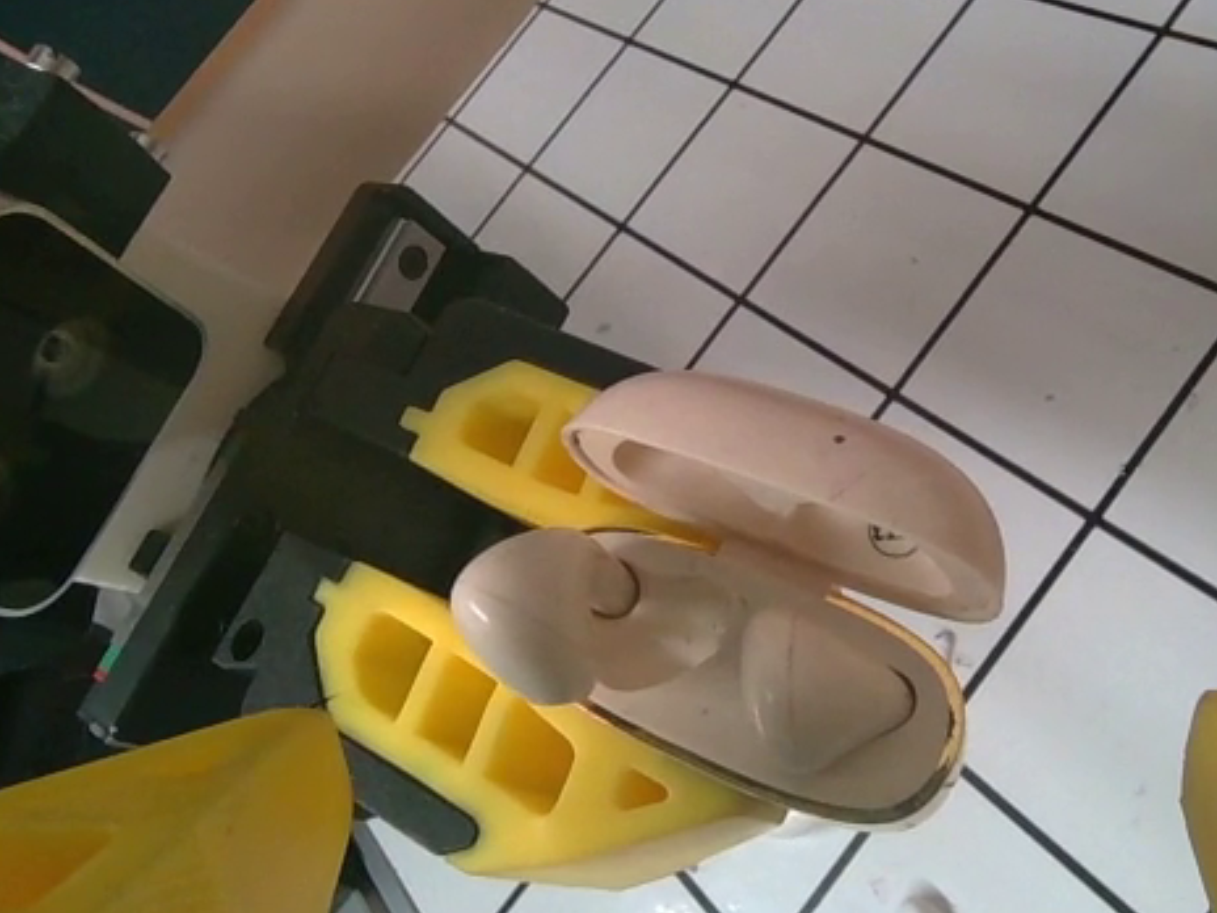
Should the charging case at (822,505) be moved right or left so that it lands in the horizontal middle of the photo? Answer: Left
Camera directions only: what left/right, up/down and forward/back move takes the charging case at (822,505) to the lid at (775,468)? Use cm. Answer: 0.5 cm left, then 0.4 cm up, then 0.0 cm back
